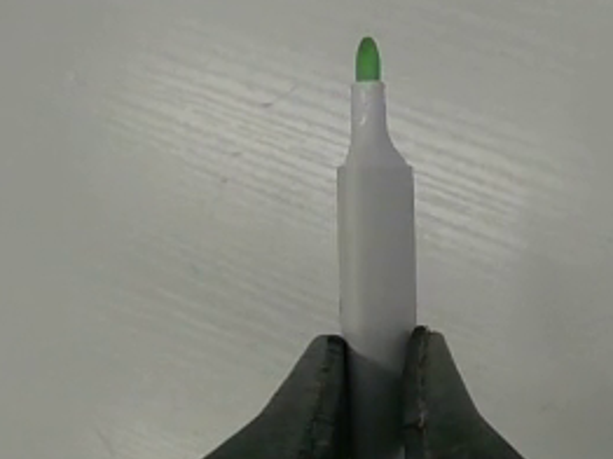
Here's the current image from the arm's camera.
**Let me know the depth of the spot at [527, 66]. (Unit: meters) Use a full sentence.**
The spot at [527, 66] is at a depth of 0.251 m.

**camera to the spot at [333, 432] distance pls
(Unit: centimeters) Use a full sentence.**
Relative to the camera, the spot at [333, 432] sits at a depth of 10.5 cm.

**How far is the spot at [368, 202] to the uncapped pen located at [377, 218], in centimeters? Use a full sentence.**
As the crow flies, the spot at [368, 202] to the uncapped pen located at [377, 218] is 0.3 cm.

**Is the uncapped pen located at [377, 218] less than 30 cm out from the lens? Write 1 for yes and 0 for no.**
1

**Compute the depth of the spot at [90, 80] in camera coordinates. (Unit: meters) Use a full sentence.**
From the lens, the spot at [90, 80] is about 0.299 m away.

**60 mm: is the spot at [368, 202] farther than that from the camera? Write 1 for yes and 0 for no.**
1

